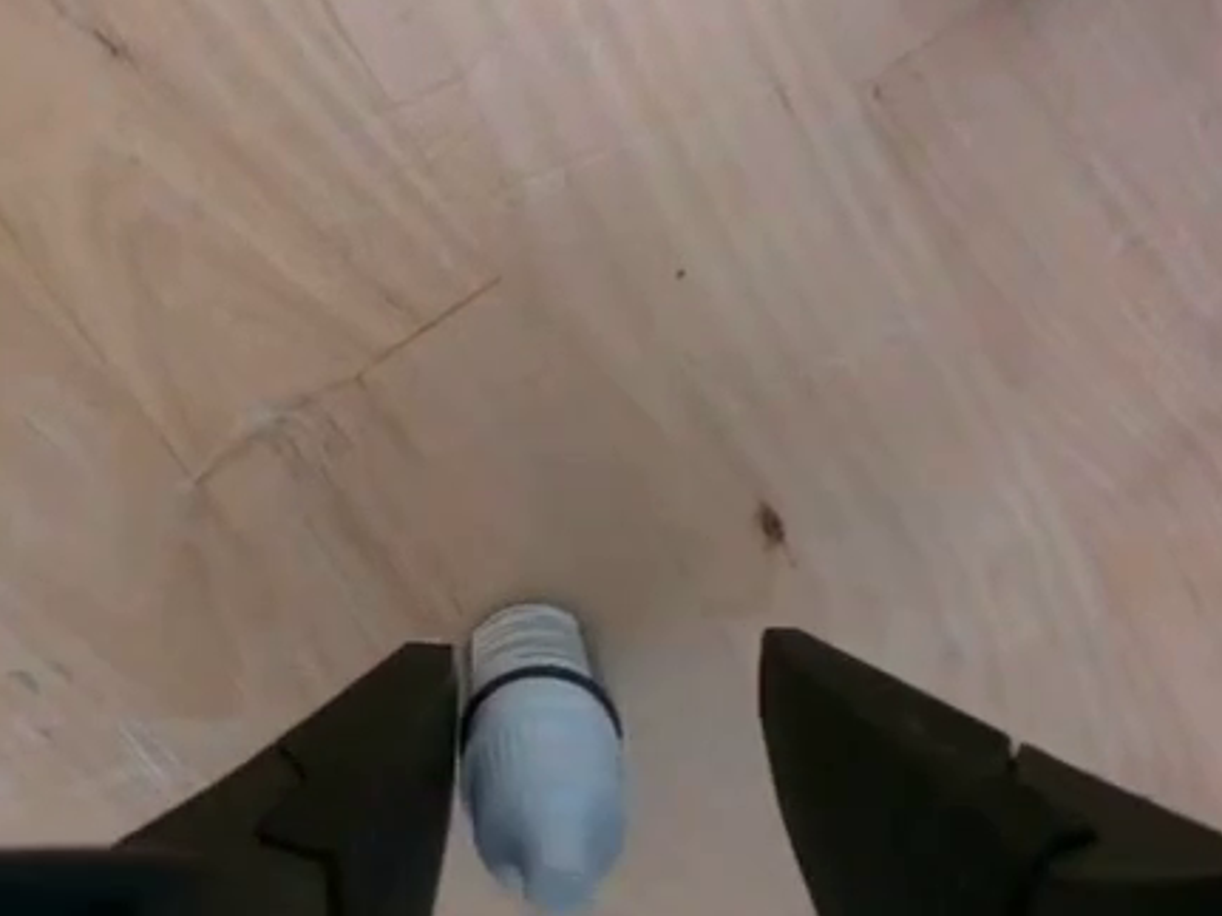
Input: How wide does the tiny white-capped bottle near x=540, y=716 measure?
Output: About 0.6 inches
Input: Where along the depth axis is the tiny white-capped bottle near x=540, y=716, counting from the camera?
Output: About 3.6 inches
